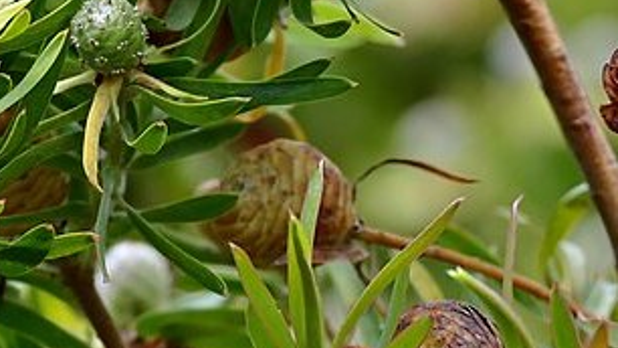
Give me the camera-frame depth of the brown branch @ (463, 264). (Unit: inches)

roughly 27.5 in

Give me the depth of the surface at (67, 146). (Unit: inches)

roughly 24.8 in

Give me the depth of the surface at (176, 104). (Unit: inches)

roughly 23.9 in

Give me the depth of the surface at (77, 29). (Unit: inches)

roughly 24.2 in

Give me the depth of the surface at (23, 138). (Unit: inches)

roughly 23.7 in

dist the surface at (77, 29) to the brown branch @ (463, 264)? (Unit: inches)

roughly 5.7 in

